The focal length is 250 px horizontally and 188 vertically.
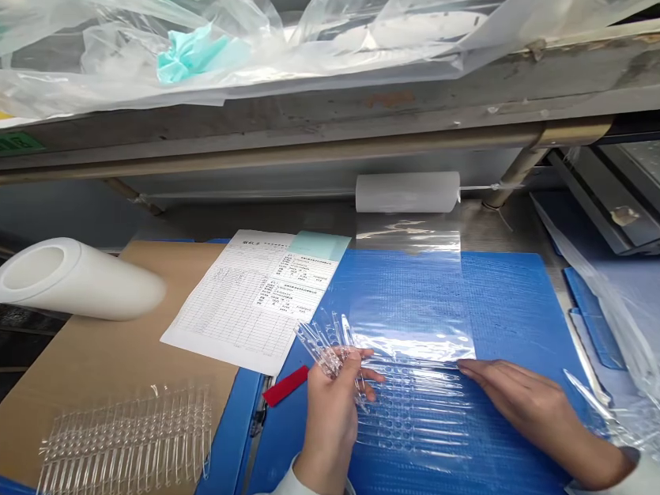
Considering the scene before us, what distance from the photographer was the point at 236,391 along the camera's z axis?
31.8 centimetres

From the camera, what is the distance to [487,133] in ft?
0.58

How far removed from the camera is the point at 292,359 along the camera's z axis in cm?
33.8

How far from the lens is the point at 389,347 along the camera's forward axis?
33.0 cm

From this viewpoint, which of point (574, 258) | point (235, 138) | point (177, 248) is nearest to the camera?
point (235, 138)

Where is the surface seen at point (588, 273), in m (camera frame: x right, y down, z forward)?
(0.353, 0.049, 0.356)

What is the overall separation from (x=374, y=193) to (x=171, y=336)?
453mm

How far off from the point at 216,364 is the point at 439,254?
15.97 inches

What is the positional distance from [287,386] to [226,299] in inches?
7.80

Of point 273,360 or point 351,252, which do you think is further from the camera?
point 351,252

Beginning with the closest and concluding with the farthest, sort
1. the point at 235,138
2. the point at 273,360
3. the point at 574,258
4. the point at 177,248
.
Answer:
the point at 235,138 < the point at 273,360 < the point at 574,258 < the point at 177,248

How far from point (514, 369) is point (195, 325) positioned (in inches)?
16.74

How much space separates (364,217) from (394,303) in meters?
0.21

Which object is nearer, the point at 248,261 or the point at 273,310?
the point at 273,310

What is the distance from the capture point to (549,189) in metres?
0.48

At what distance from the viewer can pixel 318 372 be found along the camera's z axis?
26.6 cm

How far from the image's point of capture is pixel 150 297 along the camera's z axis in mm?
407

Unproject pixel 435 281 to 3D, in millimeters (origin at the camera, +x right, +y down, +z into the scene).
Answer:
(162, 69, 386)

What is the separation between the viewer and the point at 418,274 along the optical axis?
397 mm

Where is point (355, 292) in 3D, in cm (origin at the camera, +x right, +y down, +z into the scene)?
(4.0, 9.4, 39.2)

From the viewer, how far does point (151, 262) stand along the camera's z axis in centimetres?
49.8

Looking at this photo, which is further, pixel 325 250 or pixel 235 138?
pixel 325 250

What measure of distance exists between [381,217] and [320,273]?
17.7cm
